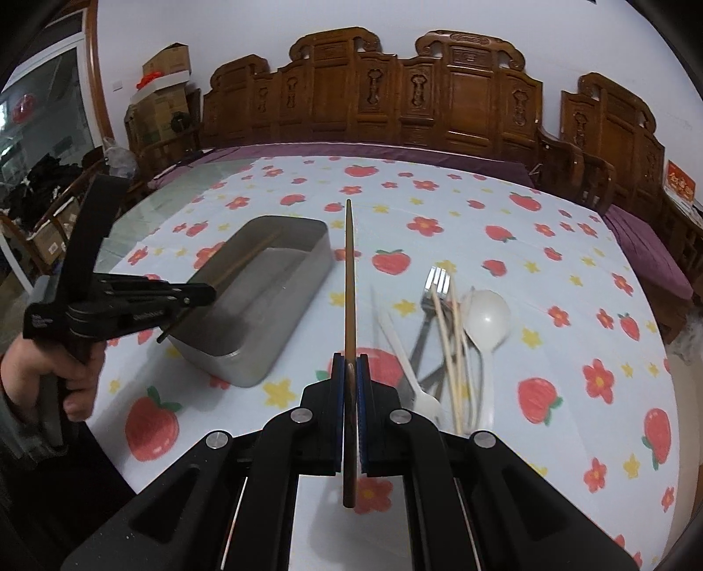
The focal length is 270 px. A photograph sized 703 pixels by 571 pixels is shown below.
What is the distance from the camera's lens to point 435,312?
0.928 feet

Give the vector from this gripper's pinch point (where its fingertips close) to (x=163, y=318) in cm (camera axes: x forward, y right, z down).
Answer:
(1.8, -12.3, -2.2)

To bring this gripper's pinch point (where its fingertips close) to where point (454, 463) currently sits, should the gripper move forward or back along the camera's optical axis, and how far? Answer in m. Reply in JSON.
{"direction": "back", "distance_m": 0.065}

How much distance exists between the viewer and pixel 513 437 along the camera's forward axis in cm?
17.8

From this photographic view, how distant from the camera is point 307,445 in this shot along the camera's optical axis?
7.0 cm

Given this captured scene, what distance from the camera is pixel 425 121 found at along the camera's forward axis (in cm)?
104.1

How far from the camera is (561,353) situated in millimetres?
226

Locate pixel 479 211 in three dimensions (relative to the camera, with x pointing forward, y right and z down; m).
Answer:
(0.435, 0.234, -0.153)

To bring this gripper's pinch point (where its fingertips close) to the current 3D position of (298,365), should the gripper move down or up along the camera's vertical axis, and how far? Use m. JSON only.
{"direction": "down", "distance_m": 0.029}

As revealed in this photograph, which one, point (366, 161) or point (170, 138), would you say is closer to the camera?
point (366, 161)

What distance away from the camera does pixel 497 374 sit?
223 mm

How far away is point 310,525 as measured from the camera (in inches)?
5.74

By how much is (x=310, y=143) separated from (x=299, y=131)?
0.507ft

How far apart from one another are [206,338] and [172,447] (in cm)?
12.9

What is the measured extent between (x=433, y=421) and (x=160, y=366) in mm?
291

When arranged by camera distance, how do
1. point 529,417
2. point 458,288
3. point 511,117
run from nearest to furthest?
point 529,417
point 458,288
point 511,117

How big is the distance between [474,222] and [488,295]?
20.5cm

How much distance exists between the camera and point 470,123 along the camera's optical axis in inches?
37.78

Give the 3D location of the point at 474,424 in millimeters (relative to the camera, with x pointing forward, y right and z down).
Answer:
(193, 106, 108)

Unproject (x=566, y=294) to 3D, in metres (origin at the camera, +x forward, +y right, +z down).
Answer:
(0.285, 0.297, -0.003)

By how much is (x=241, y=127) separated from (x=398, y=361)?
180.0 centimetres

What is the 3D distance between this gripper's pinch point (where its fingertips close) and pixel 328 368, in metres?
0.122

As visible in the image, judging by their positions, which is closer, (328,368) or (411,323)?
(328,368)

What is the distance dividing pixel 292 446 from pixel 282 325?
0.631ft

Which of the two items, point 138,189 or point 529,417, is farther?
point 138,189

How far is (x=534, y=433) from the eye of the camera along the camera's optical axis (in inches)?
6.91

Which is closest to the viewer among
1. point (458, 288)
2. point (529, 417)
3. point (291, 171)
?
point (529, 417)
